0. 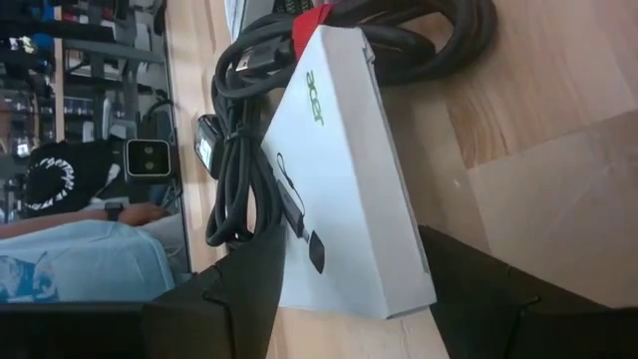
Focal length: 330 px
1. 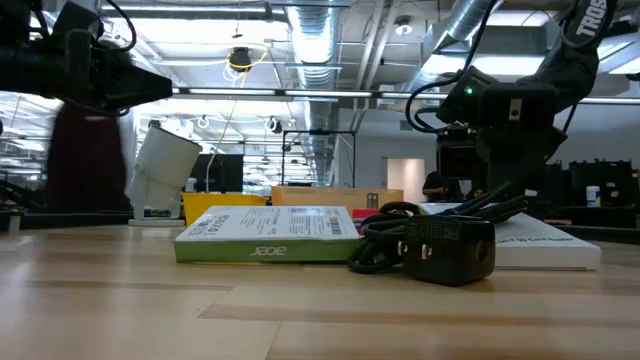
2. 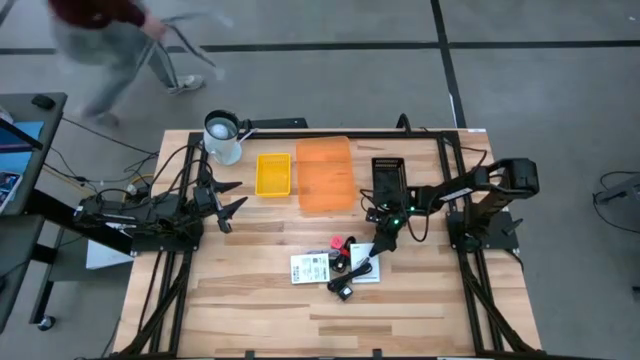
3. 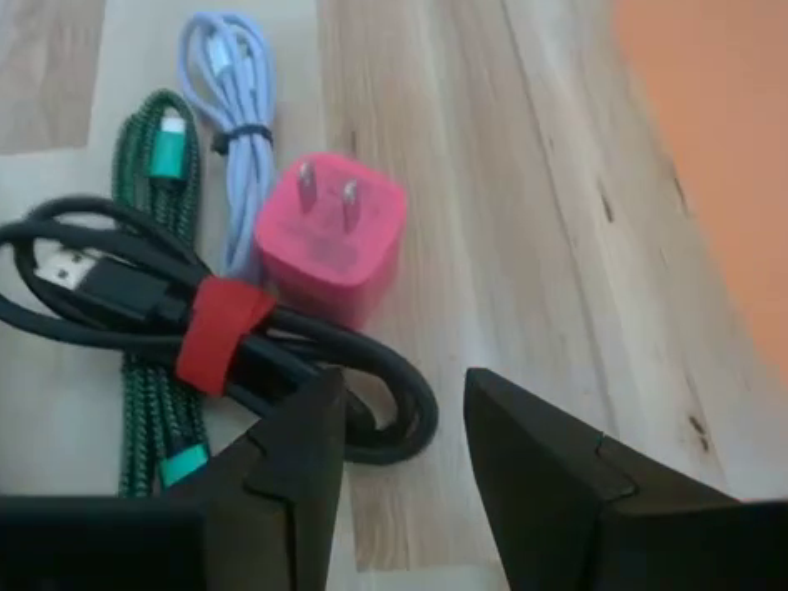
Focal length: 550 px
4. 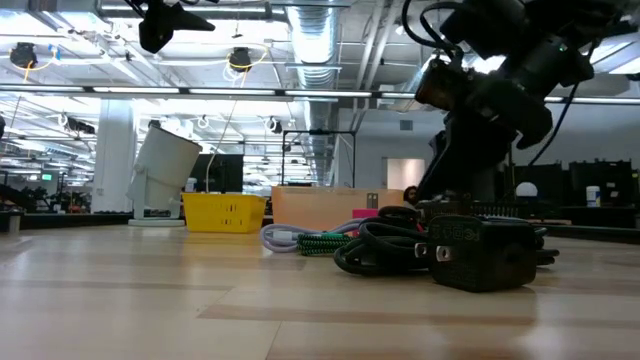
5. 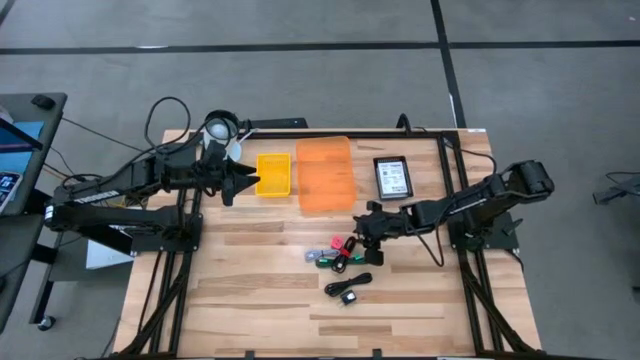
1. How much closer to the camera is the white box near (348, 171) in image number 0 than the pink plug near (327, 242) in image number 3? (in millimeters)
52 millimeters
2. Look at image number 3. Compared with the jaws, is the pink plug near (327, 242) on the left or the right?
Left
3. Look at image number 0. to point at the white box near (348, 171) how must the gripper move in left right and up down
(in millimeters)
Left 3 millimeters, up 28 millimeters
